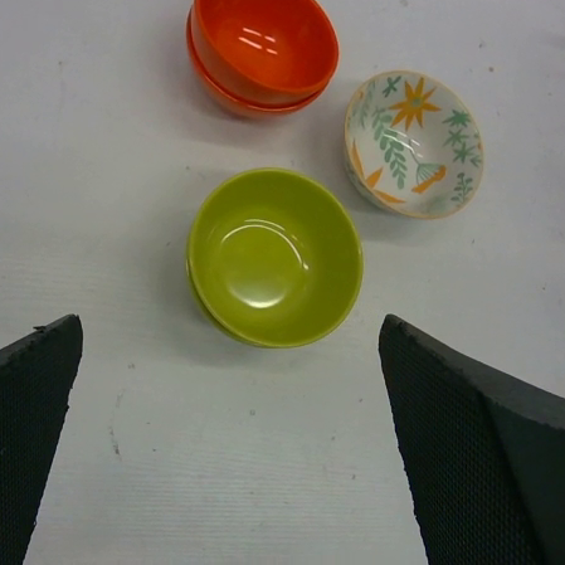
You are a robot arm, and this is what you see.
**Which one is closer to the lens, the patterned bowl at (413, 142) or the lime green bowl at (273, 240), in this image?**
lime green bowl

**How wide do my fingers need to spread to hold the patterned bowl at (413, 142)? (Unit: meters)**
0.108

